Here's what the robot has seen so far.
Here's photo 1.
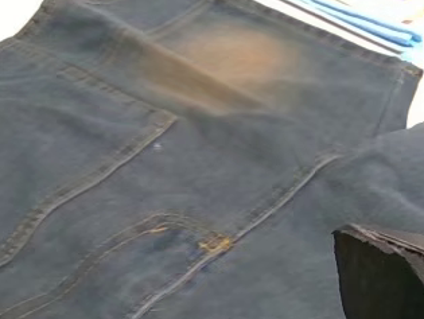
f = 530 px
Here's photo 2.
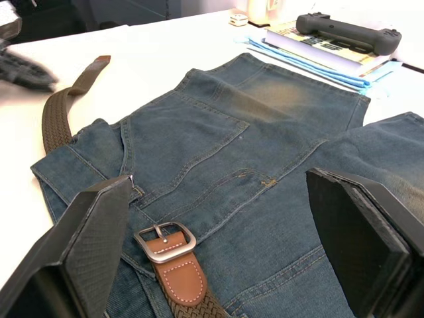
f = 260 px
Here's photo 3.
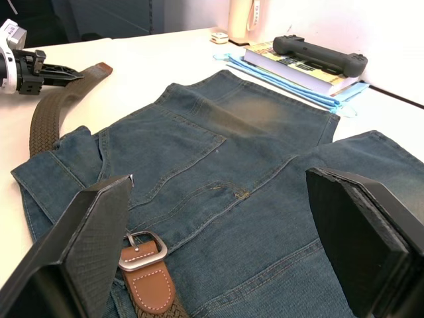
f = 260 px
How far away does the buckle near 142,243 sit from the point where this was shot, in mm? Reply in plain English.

The depth of the buckle near 142,243 is 230 millimetres.

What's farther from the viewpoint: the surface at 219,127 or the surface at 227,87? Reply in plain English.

Depth comparison of the surface at 219,127 and the surface at 227,87: the farther is the surface at 227,87.

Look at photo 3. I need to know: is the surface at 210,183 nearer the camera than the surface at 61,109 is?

Yes

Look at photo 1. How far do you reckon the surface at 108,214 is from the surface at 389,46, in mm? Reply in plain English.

The direct distance between the surface at 108,214 and the surface at 389,46 works out to 328 millimetres.

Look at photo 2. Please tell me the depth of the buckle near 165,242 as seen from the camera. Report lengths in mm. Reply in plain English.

The distance from the camera to the buckle near 165,242 is 208 millimetres.

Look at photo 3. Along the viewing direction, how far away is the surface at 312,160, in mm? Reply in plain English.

From where the picture was taken, the surface at 312,160 is about 344 millimetres away.

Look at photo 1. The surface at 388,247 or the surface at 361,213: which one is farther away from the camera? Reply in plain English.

Of the surface at 388,247 and the surface at 361,213, the one sitting further away is the surface at 361,213.

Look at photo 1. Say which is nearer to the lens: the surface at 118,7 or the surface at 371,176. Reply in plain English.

For the surface at 118,7 versus the surface at 371,176, closer to the camera is the surface at 371,176.

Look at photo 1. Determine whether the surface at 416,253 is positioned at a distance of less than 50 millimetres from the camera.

No

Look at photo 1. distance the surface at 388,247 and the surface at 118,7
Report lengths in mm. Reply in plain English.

The real-world distance between the surface at 388,247 and the surface at 118,7 is approximately 415 millimetres.

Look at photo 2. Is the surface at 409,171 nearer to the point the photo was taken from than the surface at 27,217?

No

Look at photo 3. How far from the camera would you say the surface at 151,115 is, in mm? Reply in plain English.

Seen from the camera, the surface at 151,115 lies at a depth of 413 millimetres.

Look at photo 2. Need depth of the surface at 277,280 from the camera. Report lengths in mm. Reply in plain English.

The distance between the camera and the surface at 277,280 comes out to 203 millimetres.

